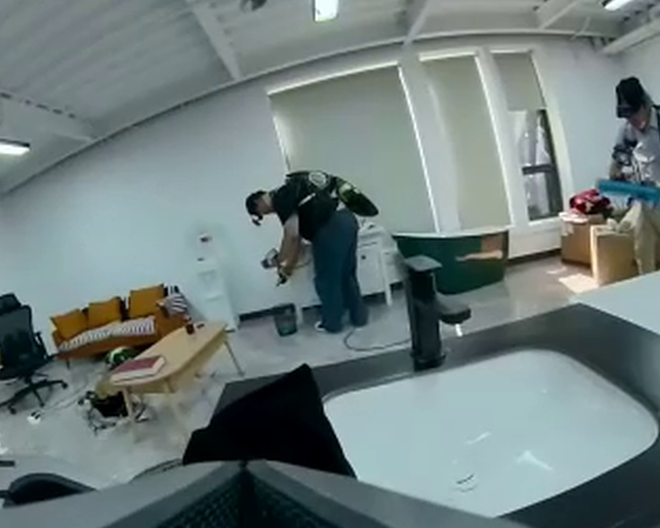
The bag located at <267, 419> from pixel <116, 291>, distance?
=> 12.9 ft
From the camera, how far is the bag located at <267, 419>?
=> 1.2 ft
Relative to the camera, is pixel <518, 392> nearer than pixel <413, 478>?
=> nope
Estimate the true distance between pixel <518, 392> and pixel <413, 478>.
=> 0.7 ft
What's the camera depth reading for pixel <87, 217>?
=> 10.5 ft
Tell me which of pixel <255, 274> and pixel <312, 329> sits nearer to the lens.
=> pixel <312, 329>
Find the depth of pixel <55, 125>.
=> 7.9 ft
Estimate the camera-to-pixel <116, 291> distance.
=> 11.0 ft
